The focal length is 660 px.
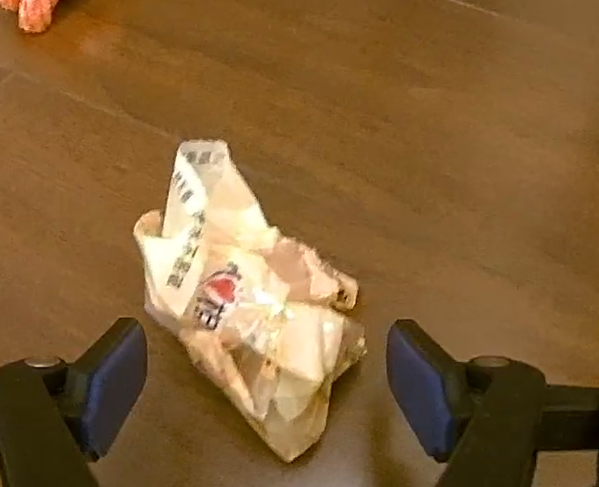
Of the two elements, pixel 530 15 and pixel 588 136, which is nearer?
pixel 588 136

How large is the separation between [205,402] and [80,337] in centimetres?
4.8

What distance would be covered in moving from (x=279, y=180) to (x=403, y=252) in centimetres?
5.3

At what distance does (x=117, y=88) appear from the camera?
0.271m

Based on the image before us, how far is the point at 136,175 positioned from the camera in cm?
24.3

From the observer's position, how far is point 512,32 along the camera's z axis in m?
0.289

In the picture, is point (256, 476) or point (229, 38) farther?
point (229, 38)

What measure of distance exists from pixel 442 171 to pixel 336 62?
0.072 metres

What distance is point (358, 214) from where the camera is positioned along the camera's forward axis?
23.2 cm

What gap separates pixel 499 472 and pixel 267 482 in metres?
0.119

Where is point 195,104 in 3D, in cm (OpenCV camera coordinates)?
(-4.2, -5.7, 26.4)

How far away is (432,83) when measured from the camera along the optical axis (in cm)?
27.0

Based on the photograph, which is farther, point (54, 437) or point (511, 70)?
point (511, 70)

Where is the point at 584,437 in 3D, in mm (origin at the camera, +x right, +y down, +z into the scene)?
(43, 30, 91)

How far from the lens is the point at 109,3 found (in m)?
0.307

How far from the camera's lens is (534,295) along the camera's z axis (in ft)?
0.695

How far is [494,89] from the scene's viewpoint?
267 mm

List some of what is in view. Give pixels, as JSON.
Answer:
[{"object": "crumpled beige paper wrapper", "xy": [251, 310]}]
